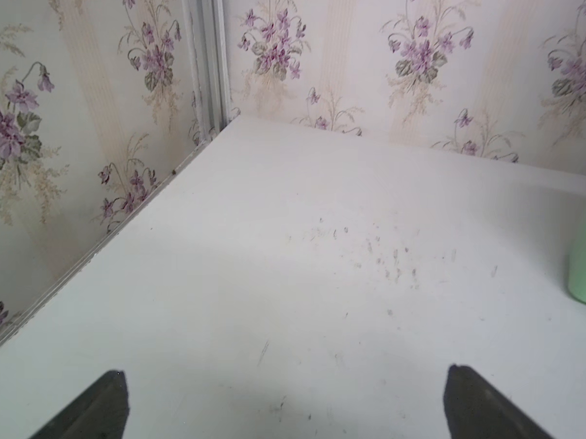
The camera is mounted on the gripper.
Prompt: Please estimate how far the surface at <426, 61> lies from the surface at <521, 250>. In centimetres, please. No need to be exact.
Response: 28

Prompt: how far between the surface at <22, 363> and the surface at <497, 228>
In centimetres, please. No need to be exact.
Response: 45

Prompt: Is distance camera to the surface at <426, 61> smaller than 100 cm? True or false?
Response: True

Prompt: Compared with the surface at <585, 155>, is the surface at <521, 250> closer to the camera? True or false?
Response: True

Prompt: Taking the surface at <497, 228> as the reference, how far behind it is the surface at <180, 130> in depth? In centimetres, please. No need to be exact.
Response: 15

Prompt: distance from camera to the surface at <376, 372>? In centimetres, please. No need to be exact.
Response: 24

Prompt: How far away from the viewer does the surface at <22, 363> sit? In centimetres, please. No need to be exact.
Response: 24

